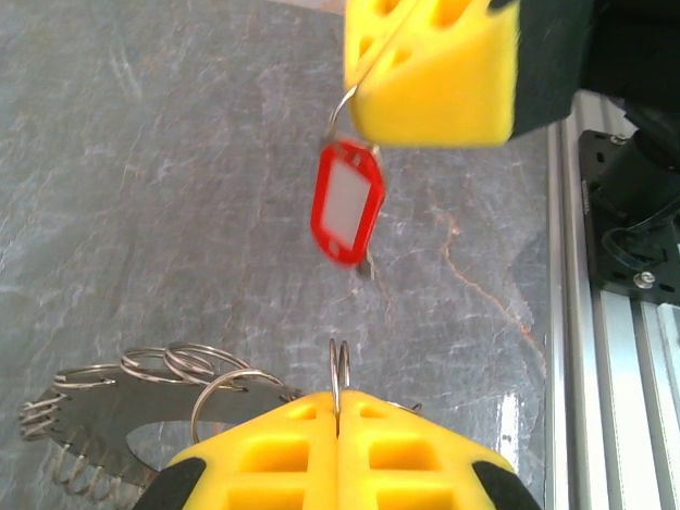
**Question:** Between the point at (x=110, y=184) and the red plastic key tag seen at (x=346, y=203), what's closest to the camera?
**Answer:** The red plastic key tag seen at (x=346, y=203)

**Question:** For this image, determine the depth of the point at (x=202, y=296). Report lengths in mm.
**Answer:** 300 millimeters

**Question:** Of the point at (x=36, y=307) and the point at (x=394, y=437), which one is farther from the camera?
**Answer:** The point at (x=36, y=307)

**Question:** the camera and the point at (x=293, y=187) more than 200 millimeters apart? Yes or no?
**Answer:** Yes

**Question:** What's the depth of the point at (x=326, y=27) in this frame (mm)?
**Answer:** 550 millimeters

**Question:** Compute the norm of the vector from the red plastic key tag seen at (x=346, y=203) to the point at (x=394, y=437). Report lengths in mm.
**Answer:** 65 millimeters

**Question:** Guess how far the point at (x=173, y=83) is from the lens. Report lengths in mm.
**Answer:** 450 millimeters

